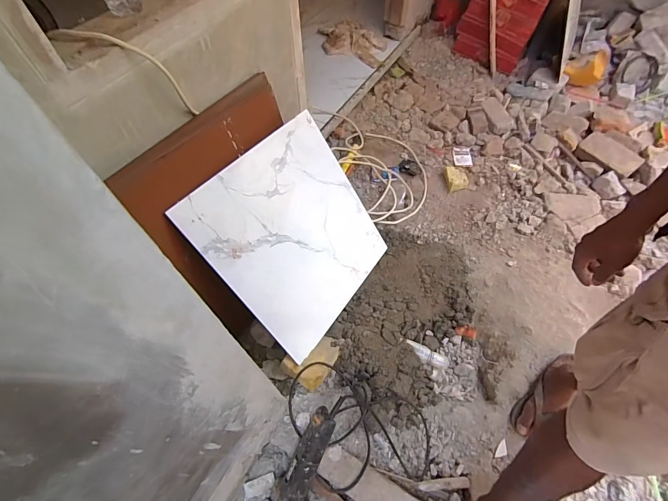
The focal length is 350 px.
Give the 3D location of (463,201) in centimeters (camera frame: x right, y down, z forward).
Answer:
(47.1, -17.7, 125.6)

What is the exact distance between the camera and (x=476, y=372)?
3.241ft

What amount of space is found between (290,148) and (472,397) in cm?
83.0

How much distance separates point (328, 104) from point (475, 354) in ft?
3.474

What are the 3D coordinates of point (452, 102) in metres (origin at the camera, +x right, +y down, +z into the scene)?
(0.526, -0.658, 1.540)

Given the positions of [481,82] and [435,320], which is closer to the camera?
[435,320]

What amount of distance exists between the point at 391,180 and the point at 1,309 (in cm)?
120.0

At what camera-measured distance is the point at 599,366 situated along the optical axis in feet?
1.435

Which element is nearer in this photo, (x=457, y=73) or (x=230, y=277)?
(x=230, y=277)

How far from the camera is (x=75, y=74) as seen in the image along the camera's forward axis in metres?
0.539

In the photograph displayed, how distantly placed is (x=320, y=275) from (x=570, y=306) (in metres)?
0.741

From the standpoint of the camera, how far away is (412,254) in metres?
1.130

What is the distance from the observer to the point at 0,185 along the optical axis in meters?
0.139

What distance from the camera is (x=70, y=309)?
7.66 inches

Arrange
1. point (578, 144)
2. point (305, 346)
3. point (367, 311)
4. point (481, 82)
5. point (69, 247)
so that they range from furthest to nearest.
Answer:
point (481, 82)
point (578, 144)
point (367, 311)
point (305, 346)
point (69, 247)

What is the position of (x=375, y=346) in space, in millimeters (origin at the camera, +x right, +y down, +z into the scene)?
(113, 262, 944)

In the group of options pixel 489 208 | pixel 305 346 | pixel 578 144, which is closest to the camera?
pixel 305 346

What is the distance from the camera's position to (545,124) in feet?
4.760

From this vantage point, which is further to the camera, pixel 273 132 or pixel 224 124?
pixel 273 132

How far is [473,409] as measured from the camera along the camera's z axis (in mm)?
914

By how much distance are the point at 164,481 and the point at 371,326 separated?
65.7 cm

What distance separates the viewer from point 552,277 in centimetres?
106.8

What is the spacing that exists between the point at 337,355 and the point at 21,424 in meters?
0.758
